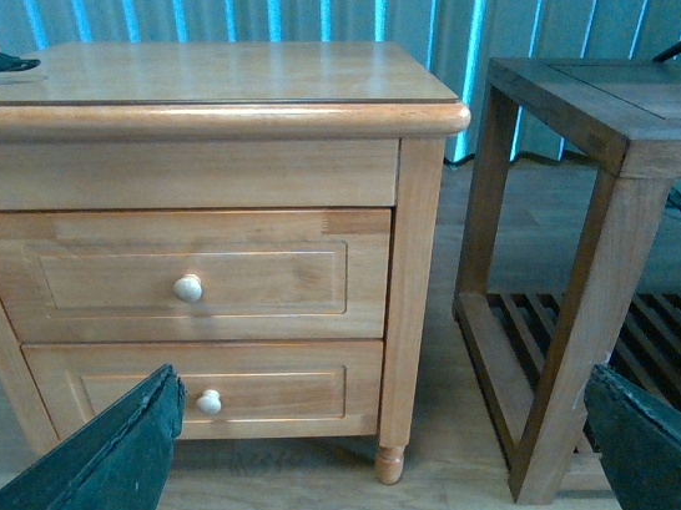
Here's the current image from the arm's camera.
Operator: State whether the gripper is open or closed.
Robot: The gripper is open, with its two fingers far apart.
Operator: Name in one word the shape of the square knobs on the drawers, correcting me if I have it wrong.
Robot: Round
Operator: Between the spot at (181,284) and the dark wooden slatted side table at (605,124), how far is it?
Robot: Roughly 39.6 cm.
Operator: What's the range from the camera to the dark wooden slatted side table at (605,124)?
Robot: About 42.7 cm.
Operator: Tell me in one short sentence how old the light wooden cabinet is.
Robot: I can't tell the cabinet's age from this photo.
